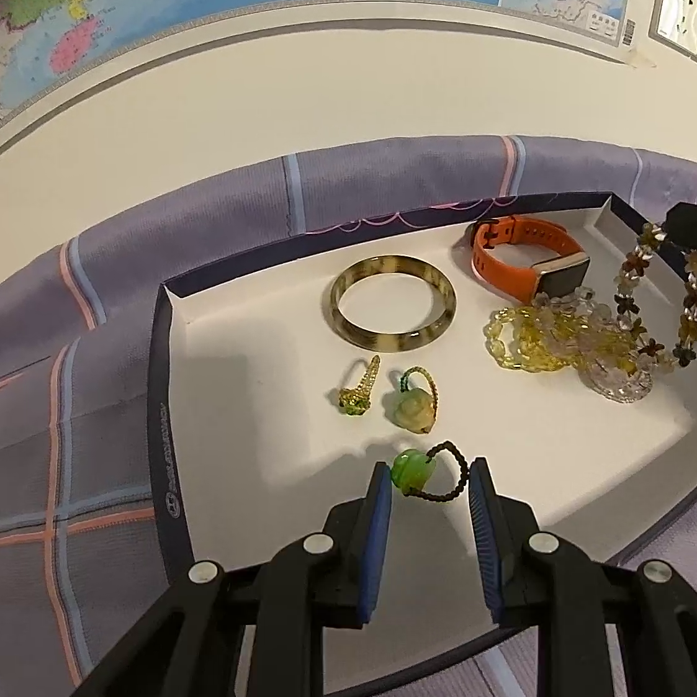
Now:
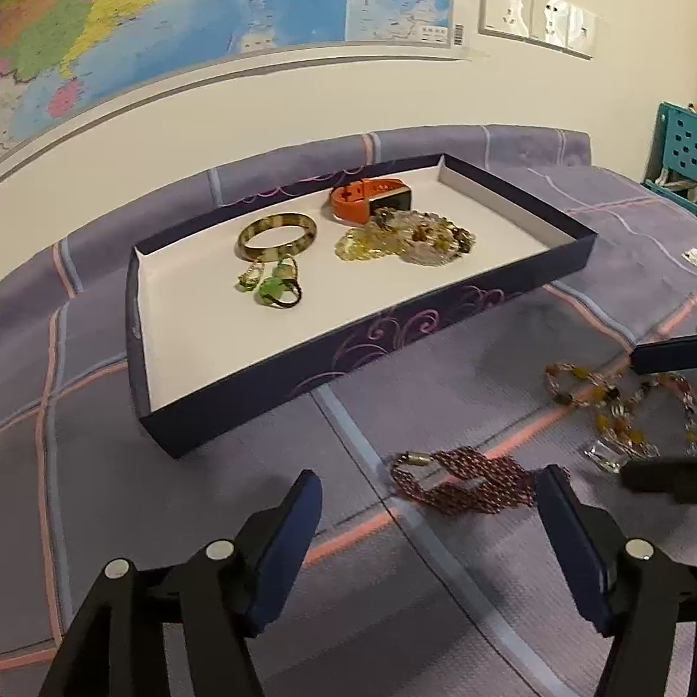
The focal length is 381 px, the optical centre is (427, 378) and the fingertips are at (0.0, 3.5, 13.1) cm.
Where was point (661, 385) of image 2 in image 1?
out of view
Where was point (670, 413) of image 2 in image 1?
out of view
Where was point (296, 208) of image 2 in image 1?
[419, 248]
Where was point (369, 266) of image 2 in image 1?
[541, 387]
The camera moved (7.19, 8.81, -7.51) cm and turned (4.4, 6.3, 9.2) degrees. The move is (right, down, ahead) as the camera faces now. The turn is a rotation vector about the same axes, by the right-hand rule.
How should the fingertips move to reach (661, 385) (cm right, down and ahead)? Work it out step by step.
Same point in image 1: out of view, so can't triangulate
Estimated depth ≈ 19.2 cm
Right of the camera ≈ 13.7 cm
Down from the camera ≈ 0.4 cm
From the fingertips = (right, down, depth) - fingertips = (13.7, 0.4, 19.2) - (0.0, 3.5, 13.1) = (13.7, -3.1, 6.1) cm
If I closed now, would that point be between the fingertips? no
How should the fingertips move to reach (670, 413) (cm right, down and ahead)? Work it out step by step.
Same point in image 1: out of view, so can't triangulate
Estimated depth ≈ 17.9 cm
Right of the camera ≈ 13.5 cm
Down from the camera ≈ 2.0 cm
From the fingertips = (right, down, depth) - fingertips = (13.5, 2.0, 17.9) - (0.0, 3.5, 13.1) = (13.5, -1.5, 4.8) cm
If I closed now, would that point be between the fingertips? no
